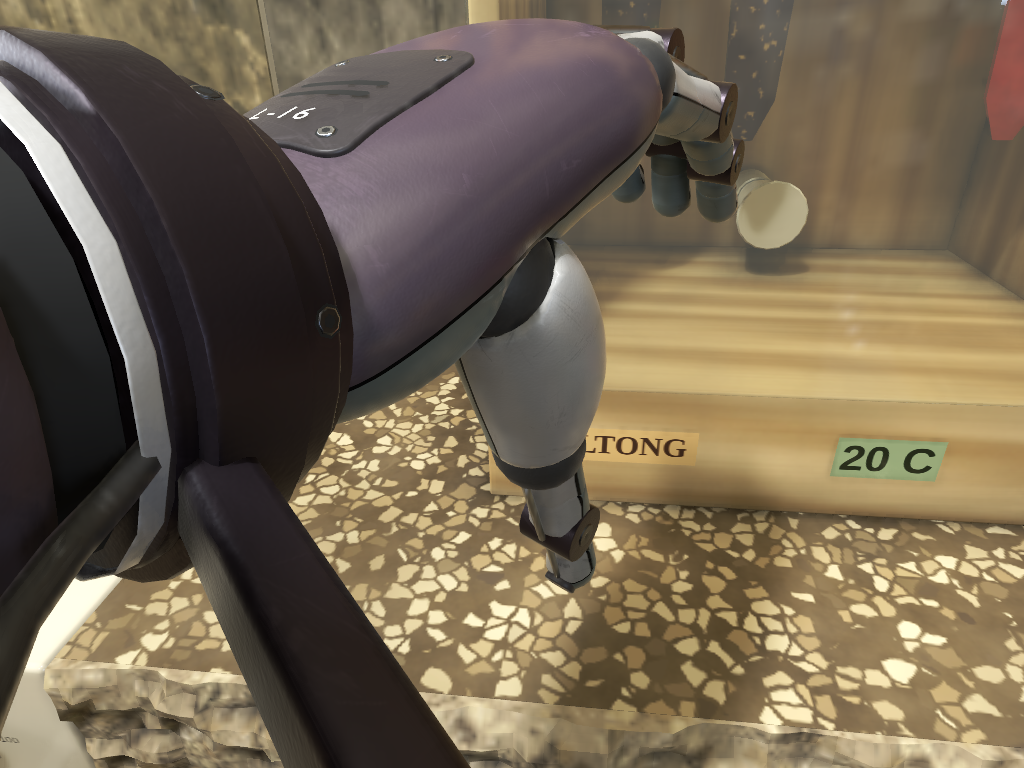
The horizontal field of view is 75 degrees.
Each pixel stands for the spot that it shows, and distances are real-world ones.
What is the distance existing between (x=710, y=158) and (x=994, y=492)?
331 mm

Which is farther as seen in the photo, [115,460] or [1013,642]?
[1013,642]

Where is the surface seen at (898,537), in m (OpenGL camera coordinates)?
(0.233, -0.092, -0.401)

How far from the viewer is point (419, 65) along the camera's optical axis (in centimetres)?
11.4

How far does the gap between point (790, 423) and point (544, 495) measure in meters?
0.275

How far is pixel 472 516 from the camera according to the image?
0.426 meters

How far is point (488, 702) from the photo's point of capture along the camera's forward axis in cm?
30.9

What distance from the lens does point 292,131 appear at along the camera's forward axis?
98mm

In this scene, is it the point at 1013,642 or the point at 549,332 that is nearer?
the point at 549,332

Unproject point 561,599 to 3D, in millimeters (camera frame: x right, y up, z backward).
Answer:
(27, -118, -363)

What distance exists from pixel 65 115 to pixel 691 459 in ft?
1.275

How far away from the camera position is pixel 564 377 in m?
0.122

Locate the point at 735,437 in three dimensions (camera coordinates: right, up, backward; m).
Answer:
(0.135, -0.032, -0.401)

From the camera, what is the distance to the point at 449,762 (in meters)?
0.041

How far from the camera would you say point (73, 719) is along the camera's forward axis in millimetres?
348

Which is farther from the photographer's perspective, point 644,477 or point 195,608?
point 644,477

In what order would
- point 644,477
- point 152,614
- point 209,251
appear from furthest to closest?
point 644,477, point 152,614, point 209,251

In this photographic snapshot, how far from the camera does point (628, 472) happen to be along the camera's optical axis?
0.422m

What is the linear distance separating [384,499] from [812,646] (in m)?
0.265

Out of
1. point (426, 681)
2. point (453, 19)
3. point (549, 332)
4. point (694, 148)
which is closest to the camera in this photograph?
point (549, 332)

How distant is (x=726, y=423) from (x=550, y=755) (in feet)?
0.676

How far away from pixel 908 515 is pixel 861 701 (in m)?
0.151

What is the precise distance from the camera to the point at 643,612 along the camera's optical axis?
1.161 feet
